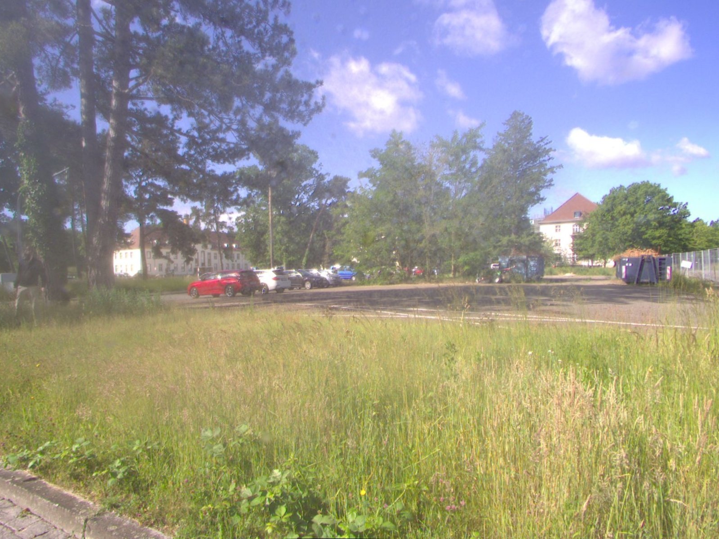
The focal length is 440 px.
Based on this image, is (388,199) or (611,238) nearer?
(388,199)

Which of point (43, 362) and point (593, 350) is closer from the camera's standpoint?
point (593, 350)

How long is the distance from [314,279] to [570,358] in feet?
86.3

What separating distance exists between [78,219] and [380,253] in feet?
206

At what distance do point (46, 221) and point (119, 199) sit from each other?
2.11 m

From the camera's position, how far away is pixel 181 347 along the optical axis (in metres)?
5.59

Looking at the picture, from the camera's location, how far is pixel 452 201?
92.2 ft

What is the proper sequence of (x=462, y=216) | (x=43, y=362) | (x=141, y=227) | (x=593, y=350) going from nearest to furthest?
(x=593, y=350) < (x=43, y=362) < (x=462, y=216) < (x=141, y=227)

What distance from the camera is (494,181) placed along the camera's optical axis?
28174mm

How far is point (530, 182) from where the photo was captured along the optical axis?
8029 centimetres

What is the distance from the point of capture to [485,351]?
511cm

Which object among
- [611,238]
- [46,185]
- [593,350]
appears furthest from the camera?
[611,238]

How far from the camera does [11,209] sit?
38000mm

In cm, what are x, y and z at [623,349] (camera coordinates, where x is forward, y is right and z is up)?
(553, 318, -94)

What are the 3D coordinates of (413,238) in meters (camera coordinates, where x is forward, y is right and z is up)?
(32.67, 3.91, 2.16)

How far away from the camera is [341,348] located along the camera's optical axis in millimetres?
5577

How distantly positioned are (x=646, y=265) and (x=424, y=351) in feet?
87.6

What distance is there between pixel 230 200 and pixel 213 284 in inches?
301

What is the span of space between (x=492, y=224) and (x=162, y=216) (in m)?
28.4

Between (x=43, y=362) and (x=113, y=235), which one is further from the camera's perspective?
(x=113, y=235)

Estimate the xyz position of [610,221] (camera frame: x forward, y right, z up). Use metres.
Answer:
(68.22, 37.23, 6.84)

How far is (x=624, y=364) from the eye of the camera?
14.2ft

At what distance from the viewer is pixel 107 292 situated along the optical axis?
10.6m
